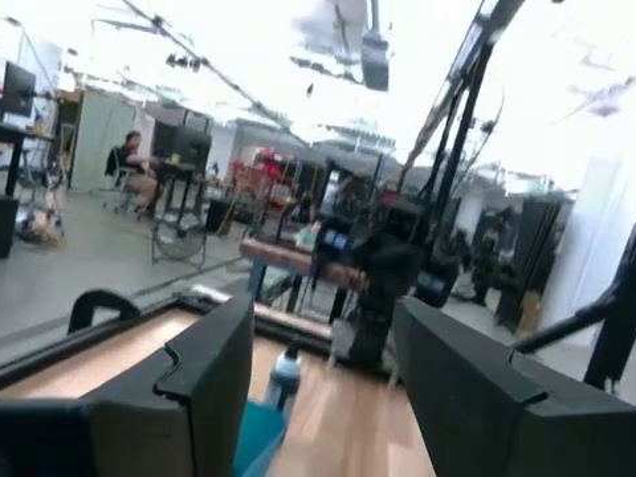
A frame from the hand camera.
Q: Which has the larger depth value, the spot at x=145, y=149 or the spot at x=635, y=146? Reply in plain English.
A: Of the spot at x=145, y=149 and the spot at x=635, y=146, the one sitting further away is the spot at x=145, y=149.
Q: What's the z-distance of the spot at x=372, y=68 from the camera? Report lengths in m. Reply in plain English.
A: Looking through the camera, the spot at x=372, y=68 is about 4.56 m away.
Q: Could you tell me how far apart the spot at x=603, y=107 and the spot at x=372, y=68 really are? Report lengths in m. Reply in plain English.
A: The distance separating the spot at x=603, y=107 and the spot at x=372, y=68 is roughly 2.19 m.
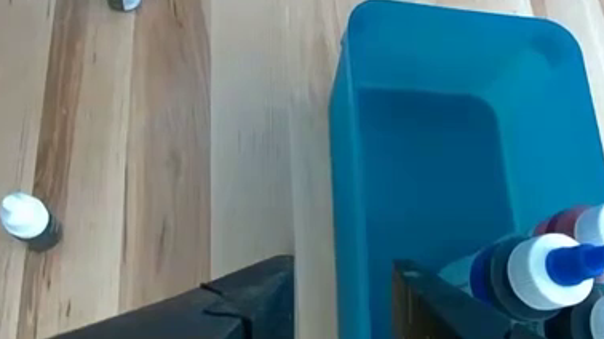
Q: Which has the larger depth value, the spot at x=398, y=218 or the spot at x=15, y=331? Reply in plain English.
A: Of the spot at x=398, y=218 and the spot at x=15, y=331, the one sitting further away is the spot at x=398, y=218.
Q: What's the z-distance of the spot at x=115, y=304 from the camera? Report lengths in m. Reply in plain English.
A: Looking through the camera, the spot at x=115, y=304 is about 0.24 m away.
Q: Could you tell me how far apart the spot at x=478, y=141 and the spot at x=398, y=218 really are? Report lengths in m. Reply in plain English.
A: The distance separating the spot at x=478, y=141 and the spot at x=398, y=218 is roughly 0.08 m.
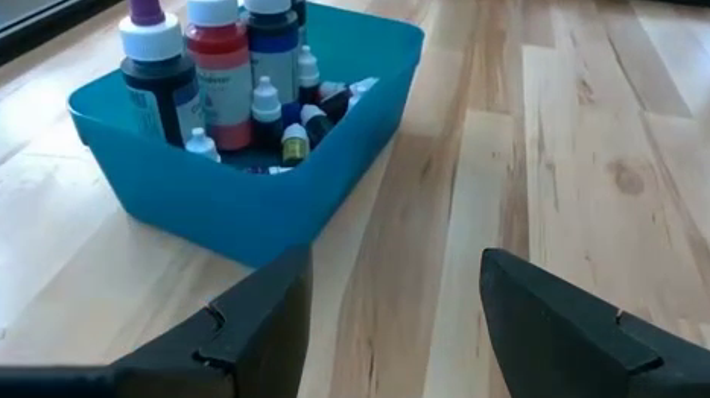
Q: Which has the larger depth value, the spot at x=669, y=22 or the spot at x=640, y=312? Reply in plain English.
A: Of the spot at x=669, y=22 and the spot at x=640, y=312, the one sitting further away is the spot at x=669, y=22.
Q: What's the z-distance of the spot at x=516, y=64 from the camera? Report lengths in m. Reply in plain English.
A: Looking through the camera, the spot at x=516, y=64 is about 0.44 m away.
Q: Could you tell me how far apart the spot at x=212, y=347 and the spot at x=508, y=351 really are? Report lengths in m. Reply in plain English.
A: The distance separating the spot at x=212, y=347 and the spot at x=508, y=351 is roughly 0.06 m.
